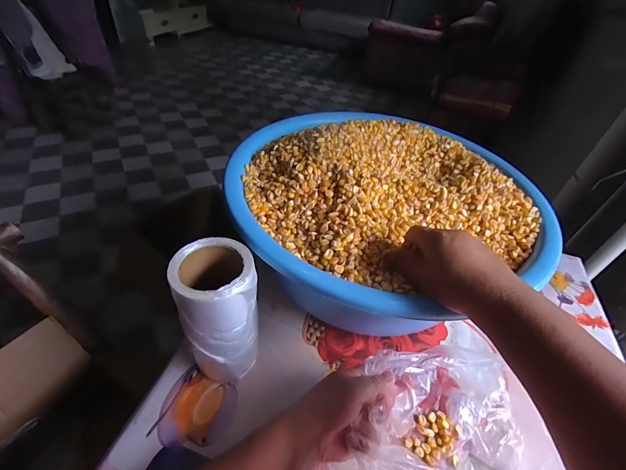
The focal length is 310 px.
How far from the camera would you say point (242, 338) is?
0.35 m

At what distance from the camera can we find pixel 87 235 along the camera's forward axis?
4.382 ft

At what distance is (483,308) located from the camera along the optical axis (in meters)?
0.26

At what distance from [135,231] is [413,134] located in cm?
108.2

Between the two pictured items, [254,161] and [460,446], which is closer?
[460,446]

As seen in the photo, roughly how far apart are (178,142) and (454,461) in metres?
1.94

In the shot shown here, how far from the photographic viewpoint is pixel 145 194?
4.900 feet

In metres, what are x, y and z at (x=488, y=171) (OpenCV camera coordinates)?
(0.252, -0.092, 0.450)

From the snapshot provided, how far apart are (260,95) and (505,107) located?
1.81m

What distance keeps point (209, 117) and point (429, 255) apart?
7.129 ft

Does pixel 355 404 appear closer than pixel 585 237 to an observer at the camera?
Yes

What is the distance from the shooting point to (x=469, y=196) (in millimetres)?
421

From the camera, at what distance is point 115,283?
1.12m

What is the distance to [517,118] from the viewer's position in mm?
1505

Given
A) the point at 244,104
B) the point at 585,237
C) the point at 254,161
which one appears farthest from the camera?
the point at 244,104

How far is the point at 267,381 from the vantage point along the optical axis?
399 millimetres

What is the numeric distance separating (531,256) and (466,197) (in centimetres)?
10.5

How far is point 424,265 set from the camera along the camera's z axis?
0.31 metres

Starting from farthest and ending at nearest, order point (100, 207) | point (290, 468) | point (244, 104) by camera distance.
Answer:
point (244, 104)
point (100, 207)
point (290, 468)

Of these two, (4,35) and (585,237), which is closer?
(585,237)

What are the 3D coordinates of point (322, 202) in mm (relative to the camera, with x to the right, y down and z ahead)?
(12, -42, 397)

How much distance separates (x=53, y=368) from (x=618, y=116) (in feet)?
5.12

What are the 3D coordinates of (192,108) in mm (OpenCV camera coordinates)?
(-840, -883, 2180)
